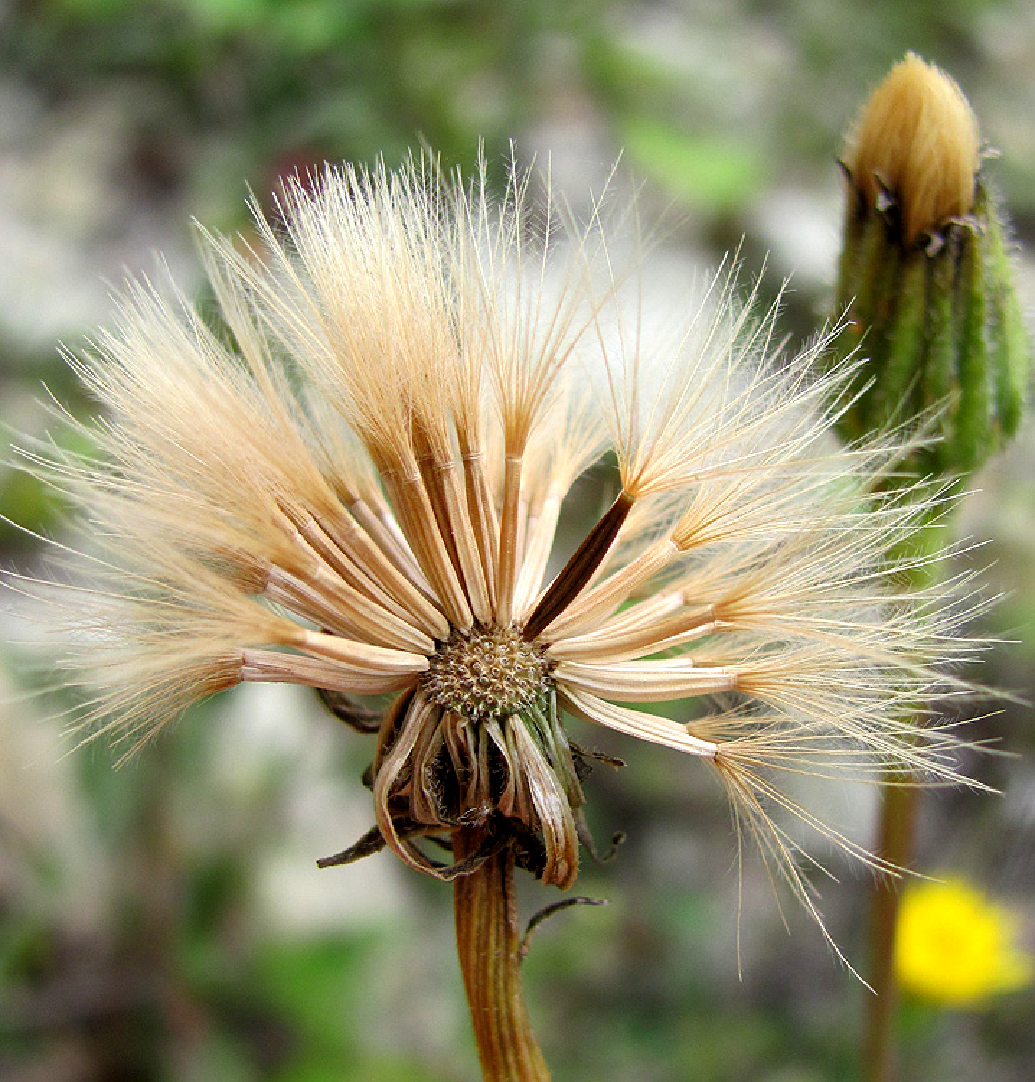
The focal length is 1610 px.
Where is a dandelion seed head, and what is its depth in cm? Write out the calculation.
Location: (457, 502)
Edge pixels: (75, 365), (962, 654)
Size in the image = √((962 − 75)² + (654 − 365)²) = 933 px
True size ≈ 3.5 cm
Depth = focal length × true size / size in the image = 1610 × 3.5 / 933 = 6.0 cm
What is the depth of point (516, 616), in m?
0.061
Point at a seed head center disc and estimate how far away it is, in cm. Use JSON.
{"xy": [487, 673], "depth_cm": 5.8}
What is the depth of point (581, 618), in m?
0.060
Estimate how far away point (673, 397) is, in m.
0.062
